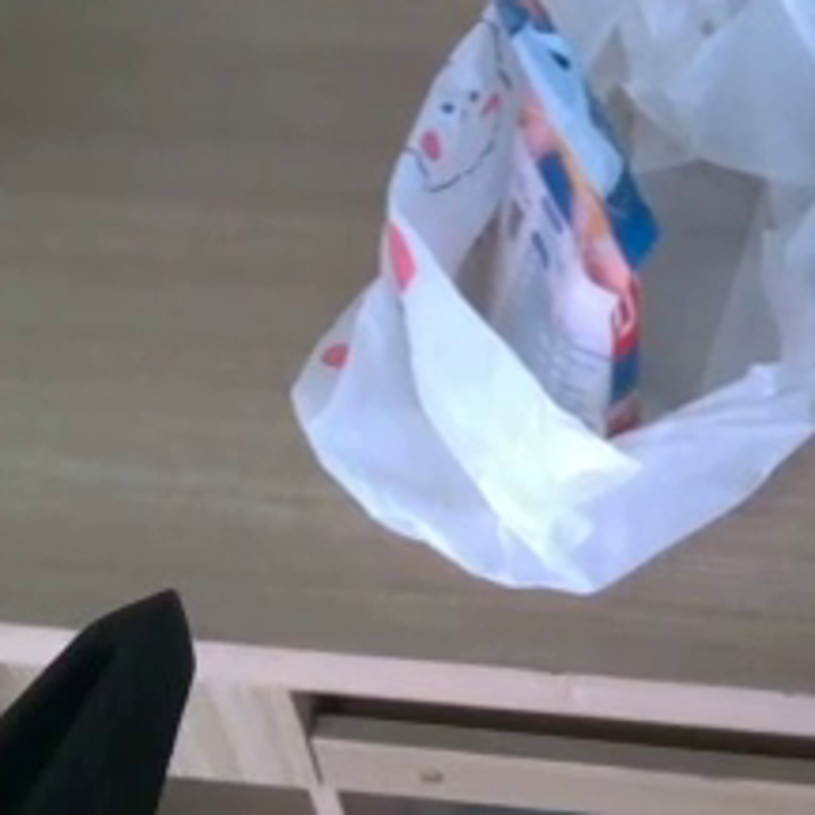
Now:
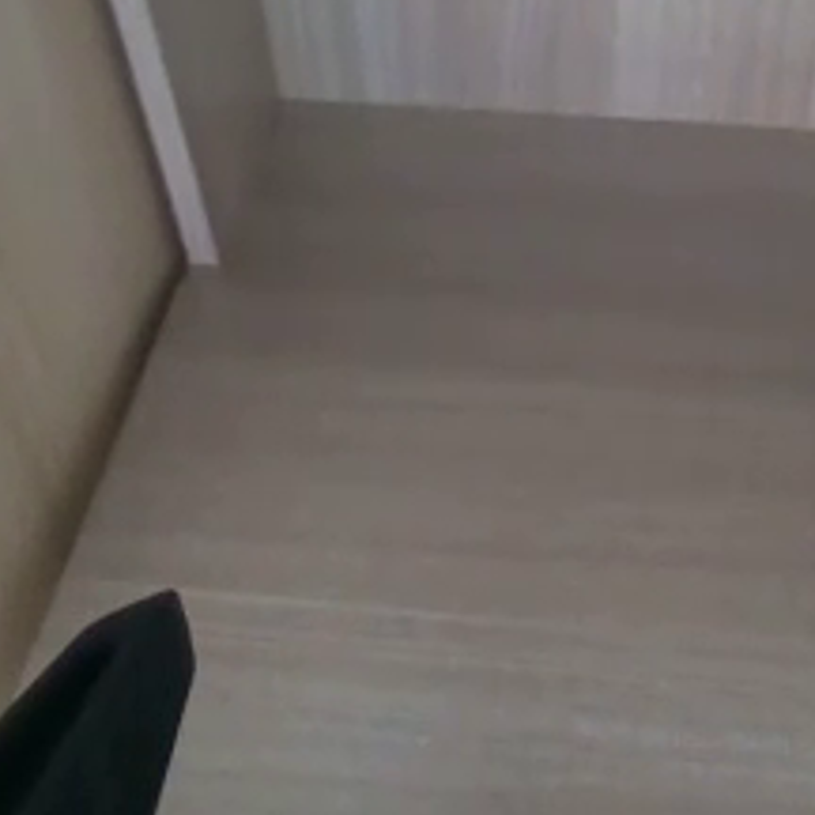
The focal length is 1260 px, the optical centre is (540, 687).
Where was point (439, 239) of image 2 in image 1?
[58, 88]
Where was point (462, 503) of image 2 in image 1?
[12, 296]
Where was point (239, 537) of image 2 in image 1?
out of view
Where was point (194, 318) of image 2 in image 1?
out of view
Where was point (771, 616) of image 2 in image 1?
[255, 382]
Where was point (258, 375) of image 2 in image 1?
out of view
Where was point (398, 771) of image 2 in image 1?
out of view
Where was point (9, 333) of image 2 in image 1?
out of view
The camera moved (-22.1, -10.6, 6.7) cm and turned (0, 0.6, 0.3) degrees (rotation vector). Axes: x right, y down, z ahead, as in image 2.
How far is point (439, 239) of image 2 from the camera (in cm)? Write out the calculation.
In image 1: (58, 88)
Lens distortion: small
Corrected for the turn = (58, 88) rotated by (0, -0.6, -0.3) degrees = (40, 88)
Disparity in x = 40 − 439 = -399 px
Pixels from centre = 40 − 540 = -500 px
Depth = (focal length × move right − pixels from centre × move ahead) / disparity = (1260 × (-22.1) − (-500) × 6.7) / (-399) = (-27846 − (-3350)) / (-399) = -24496 / (-399) = 61.4 cm
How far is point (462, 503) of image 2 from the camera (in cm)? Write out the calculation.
In image 1: (12, 296)
Lens distortion: small
Corrected for the turn = (12, 296) rotated by (0, -0.6, -0.3) degrees = (-6, 297)
Disparity in x = -6 − 462 = -468 px
Pixels from centre = -6 − 540 = -546 px
Depth = (focal length × move right − pixels from centre × move ahead) / disparity = (1260 × (-22.1) − (-546) × 6.7) / (-468) = (-27846 − (-3658.2)) / (-468) = -24187.8 / (-468) = 51.7 cm
